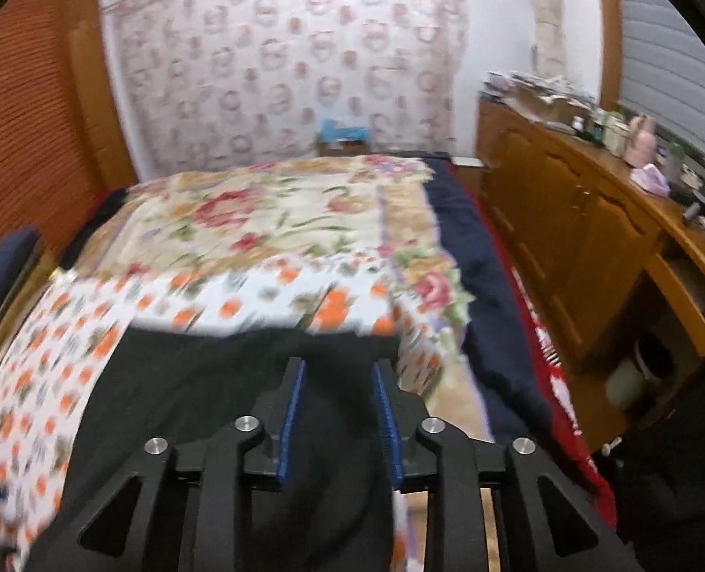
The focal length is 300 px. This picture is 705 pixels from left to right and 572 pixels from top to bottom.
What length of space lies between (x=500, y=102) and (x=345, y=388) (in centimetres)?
185.1

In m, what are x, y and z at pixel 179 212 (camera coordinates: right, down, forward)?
(-0.665, -0.287, 1.016)

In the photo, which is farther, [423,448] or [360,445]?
[360,445]

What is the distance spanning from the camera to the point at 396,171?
3.710 feet

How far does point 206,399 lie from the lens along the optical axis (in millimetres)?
190

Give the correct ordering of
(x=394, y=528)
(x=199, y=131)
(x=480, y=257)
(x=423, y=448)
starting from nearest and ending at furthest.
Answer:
(x=423, y=448), (x=394, y=528), (x=480, y=257), (x=199, y=131)

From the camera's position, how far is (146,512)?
0.128 feet

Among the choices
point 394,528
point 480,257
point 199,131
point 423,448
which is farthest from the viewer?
point 199,131

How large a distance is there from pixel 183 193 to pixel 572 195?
1.593m

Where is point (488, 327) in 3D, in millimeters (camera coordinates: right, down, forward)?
(272, 82, 560)

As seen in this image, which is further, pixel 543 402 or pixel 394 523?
pixel 543 402

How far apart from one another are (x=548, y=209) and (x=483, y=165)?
794 mm

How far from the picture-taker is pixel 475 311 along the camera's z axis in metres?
0.599

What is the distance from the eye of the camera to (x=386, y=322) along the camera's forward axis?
0.804 ft

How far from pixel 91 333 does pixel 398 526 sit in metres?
0.347

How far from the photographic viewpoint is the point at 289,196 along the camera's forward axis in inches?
40.39

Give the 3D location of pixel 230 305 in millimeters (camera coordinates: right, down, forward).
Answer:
(-113, 18, 266)

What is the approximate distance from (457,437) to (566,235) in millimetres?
1284

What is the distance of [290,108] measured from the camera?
1655 millimetres

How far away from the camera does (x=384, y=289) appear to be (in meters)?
0.273

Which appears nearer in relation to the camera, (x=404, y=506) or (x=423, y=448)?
(x=423, y=448)

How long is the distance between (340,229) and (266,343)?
0.659m

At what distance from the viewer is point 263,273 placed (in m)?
0.295
